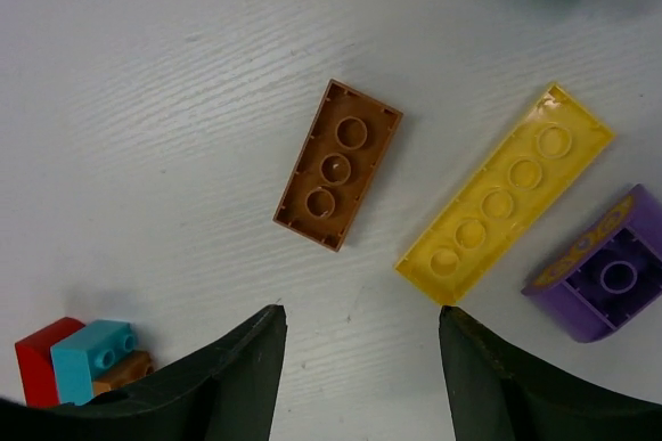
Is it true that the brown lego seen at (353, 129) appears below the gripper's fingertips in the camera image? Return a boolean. False.
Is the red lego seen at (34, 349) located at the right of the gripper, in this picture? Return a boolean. False
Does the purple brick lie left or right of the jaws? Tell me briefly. Going by the photo, right.
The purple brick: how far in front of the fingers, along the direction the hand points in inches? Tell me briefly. About 1.1 in along the axis.
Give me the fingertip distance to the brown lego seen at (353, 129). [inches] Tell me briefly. approx 3.1 in
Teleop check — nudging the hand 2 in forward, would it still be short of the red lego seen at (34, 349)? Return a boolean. False
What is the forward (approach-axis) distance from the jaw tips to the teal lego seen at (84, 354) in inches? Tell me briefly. It's 0.6 in.
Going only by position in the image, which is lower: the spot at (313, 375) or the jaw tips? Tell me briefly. The spot at (313, 375) is lower in the image.
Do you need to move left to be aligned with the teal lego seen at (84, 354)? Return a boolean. True
